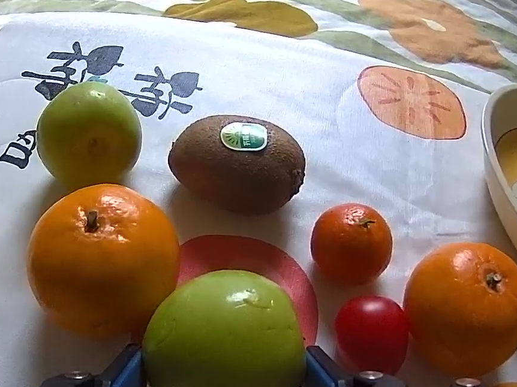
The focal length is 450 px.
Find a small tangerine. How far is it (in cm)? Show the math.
Location: (351, 243)
Opposite edges: (310, 244), (392, 244)
Size in the image = 392 - 310 = 82 px
Actual size: about 3.6 cm
Depth = focal length * actual size / size in the image = 450 * 3.6 / 82 = 19.8 cm
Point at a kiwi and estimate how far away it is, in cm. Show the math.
Location: (236, 171)
Opposite edges: (171, 147), (304, 179)
Size in the image = sqrt((304 - 171)^2 + (179 - 147)^2) = 137 px
Actual size: about 6.4 cm
Depth = focal length * actual size / size in the image = 450 * 6.4 / 137 = 21.0 cm
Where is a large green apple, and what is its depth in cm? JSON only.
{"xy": [224, 345], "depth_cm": 11.9}
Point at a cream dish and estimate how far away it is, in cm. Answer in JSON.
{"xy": [514, 216], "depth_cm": 18.6}
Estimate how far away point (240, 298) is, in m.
0.126
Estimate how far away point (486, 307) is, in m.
0.148
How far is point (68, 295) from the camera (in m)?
0.155
